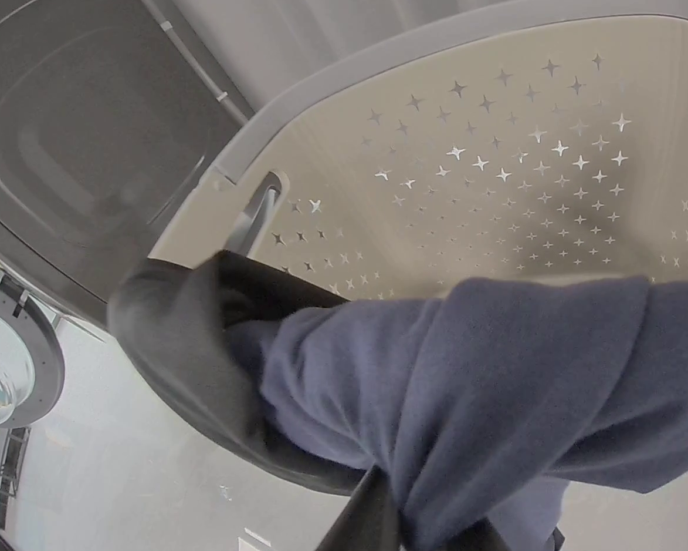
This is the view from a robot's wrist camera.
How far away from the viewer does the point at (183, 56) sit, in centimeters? Estimated at 40.8 centimeters.
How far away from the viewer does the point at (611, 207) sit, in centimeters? Estimated at 23.4 centimeters.
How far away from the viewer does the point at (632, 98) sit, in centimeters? Estimated at 15.3 centimeters.
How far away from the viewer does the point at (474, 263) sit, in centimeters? Estimated at 37.7 centimeters.
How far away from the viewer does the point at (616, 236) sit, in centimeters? Estimated at 25.4 centimeters.
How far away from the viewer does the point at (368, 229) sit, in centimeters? Estimated at 34.7 centimeters.
